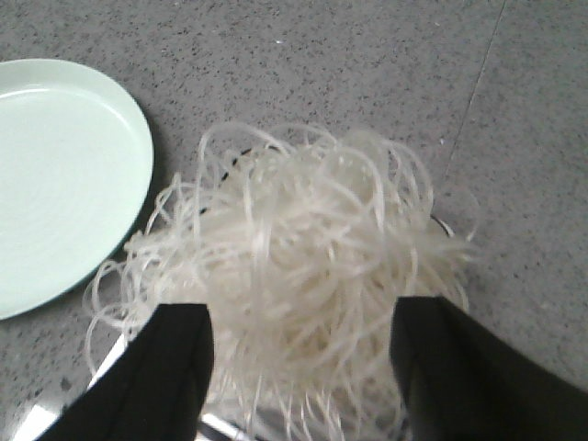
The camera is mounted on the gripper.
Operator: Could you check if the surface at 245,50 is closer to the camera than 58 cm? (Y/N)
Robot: Y.
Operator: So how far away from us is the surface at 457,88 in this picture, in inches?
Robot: Approximately 13.7 in.
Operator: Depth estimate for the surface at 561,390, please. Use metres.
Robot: Approximately 0.076 m.
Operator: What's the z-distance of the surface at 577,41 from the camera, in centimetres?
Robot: Approximately 37.1 cm.
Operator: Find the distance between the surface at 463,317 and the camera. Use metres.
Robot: Approximately 0.104 m.
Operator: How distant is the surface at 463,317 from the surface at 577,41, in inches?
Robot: Approximately 14.5 in.
